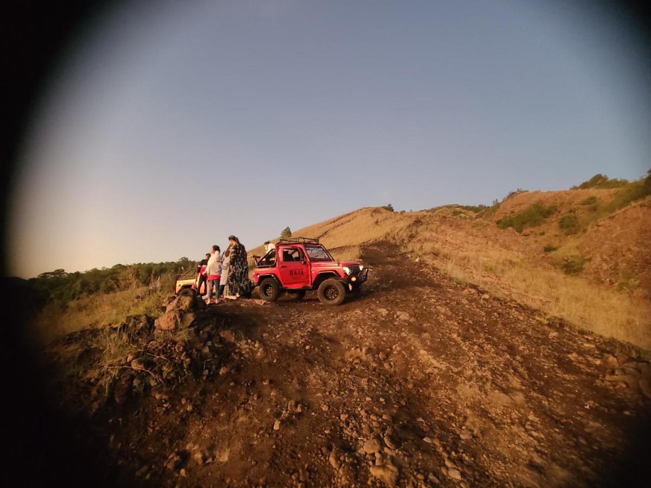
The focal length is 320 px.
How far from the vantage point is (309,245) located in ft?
35.0

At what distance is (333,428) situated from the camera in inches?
180

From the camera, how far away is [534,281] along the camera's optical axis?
43.5 ft

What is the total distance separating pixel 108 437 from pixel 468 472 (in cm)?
457

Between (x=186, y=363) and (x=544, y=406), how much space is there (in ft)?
19.4

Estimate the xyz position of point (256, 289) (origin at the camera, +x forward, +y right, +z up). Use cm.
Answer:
(1128, -245, -160)

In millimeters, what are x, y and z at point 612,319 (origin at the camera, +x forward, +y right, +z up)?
(8461, 7629, -2010)

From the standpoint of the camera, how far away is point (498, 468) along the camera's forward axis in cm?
399

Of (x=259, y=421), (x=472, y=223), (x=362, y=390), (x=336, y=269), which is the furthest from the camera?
(x=472, y=223)

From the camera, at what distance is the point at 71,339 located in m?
5.60

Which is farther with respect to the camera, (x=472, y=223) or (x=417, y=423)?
(x=472, y=223)

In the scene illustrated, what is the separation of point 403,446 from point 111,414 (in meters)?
4.00

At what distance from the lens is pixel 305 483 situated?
364 cm

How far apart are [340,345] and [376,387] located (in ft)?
5.06

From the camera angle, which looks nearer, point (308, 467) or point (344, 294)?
point (308, 467)

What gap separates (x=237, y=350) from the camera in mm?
6145

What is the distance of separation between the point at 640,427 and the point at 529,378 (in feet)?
5.06

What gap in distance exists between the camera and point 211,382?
529cm

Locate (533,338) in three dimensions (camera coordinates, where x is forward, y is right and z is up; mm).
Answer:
(7523, 4913, -2236)

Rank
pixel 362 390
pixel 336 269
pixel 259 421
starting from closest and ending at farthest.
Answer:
pixel 259 421, pixel 362 390, pixel 336 269

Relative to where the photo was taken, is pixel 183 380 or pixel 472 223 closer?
pixel 183 380

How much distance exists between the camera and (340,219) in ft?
142

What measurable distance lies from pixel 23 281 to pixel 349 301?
35.4 ft
